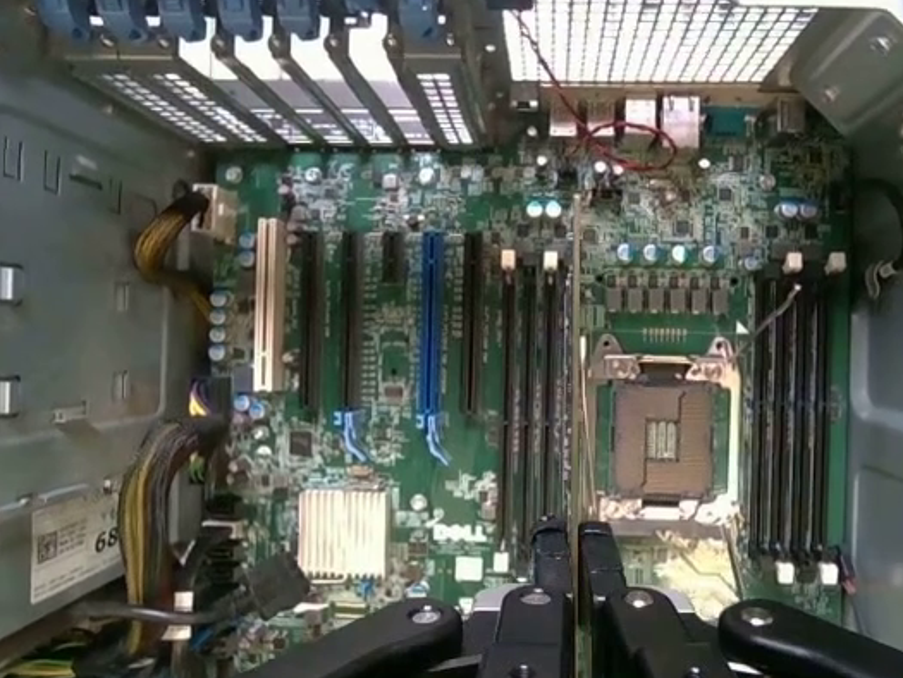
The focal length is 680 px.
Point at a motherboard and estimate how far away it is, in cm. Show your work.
Position in the image: (465, 346)
Opposite edges: (232, 408), (847, 357)
Apparent span = √((847 − 232)² + (408 − 357)²) = 617 px
Physical span ≈ 30.6 cm
Distance from the camera = focal length × physical span ÷ apparent span = 680 × 30.6 ÷ 617 = 33.7 cm
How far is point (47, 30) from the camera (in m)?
0.237
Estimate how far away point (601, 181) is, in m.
0.336
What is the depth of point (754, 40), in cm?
25.7
